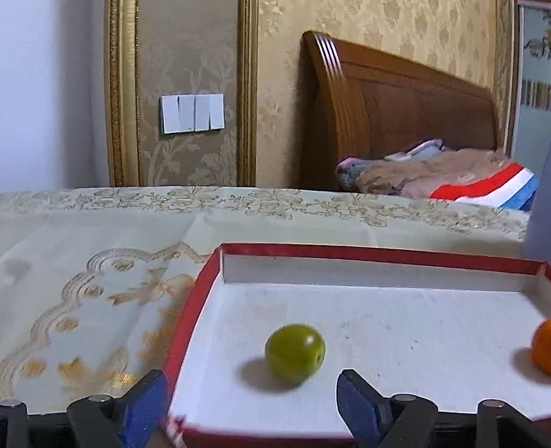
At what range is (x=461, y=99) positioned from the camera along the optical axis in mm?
1959

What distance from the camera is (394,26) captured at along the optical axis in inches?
60.14

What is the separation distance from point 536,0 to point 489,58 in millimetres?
1270

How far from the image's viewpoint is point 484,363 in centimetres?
24.8

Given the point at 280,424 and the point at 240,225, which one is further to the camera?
the point at 240,225

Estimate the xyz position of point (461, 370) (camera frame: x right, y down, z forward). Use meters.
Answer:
(0.127, 0.095, 0.241)

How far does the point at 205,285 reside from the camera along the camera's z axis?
0.28 metres

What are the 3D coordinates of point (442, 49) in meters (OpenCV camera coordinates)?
(0.868, -0.935, 1.856)

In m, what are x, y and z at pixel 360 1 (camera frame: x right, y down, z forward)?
(0.325, -0.849, 1.346)

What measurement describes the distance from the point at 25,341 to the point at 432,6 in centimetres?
211.7

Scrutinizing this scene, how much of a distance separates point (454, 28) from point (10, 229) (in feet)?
7.49

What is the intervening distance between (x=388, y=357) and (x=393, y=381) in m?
0.02

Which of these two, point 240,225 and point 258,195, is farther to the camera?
point 258,195

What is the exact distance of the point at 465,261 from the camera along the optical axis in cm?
34.1

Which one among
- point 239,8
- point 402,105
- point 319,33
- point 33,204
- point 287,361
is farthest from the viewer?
point 402,105

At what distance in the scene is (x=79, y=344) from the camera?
0.25 m

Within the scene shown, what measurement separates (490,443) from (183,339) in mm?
184

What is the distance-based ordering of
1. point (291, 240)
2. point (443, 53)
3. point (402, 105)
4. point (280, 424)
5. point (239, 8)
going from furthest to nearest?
point (443, 53) → point (402, 105) → point (239, 8) → point (291, 240) → point (280, 424)

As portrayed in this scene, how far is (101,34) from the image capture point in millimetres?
754

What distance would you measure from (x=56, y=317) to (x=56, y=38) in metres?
0.76

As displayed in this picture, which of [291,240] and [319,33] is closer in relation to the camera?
[291,240]

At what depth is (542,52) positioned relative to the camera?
9.222 ft

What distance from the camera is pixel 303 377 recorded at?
0.22 metres
